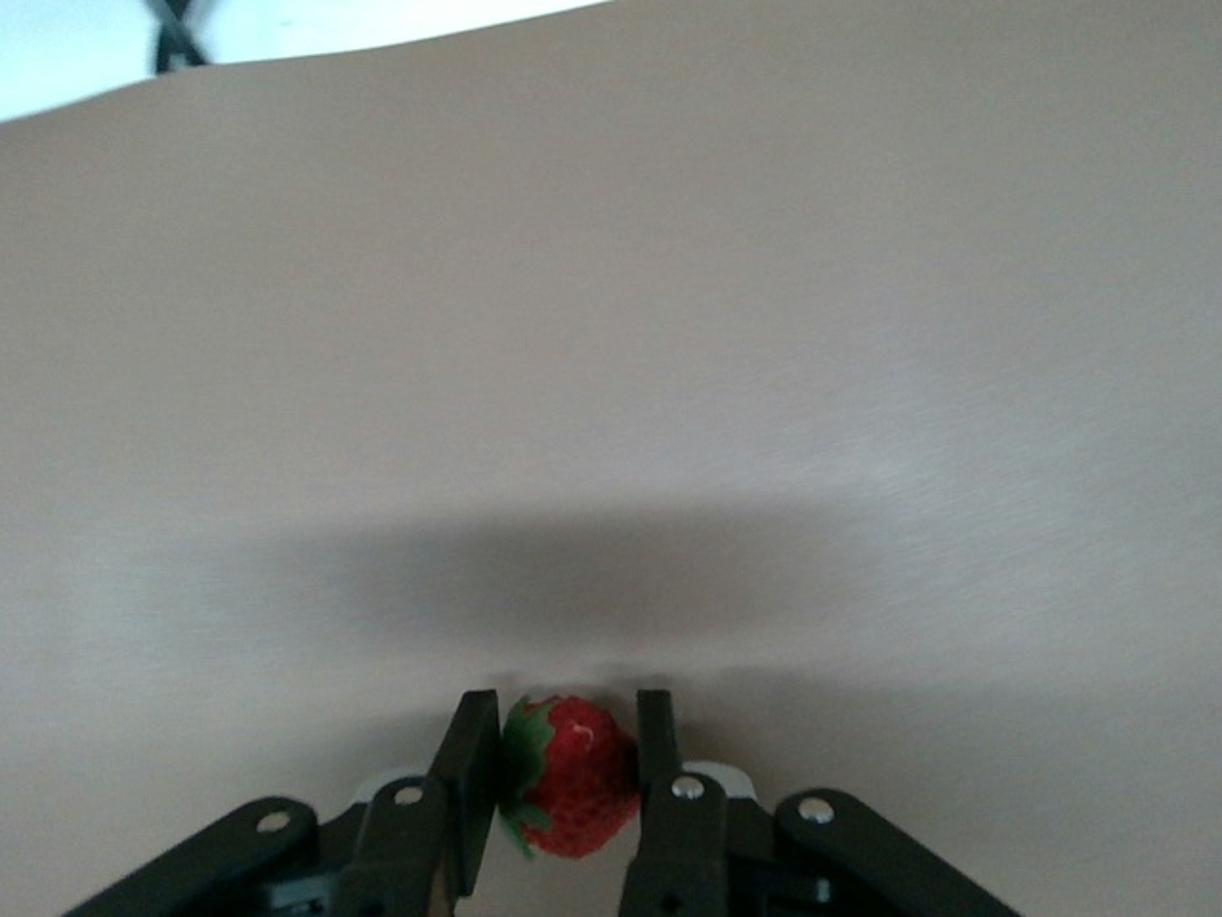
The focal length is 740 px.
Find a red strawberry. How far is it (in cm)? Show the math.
Position in the image: (569, 791)
Edges: (569, 698), (569, 856)
Size in the image = 856 - 698 = 158 px
Actual size ~ 3.0 cm
Distance = focal length * actual size / size in the image = 740 * 3.0 / 158 = 14.1 cm
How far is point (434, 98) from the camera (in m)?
0.194
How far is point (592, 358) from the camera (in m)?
0.179
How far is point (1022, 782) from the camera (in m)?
0.154
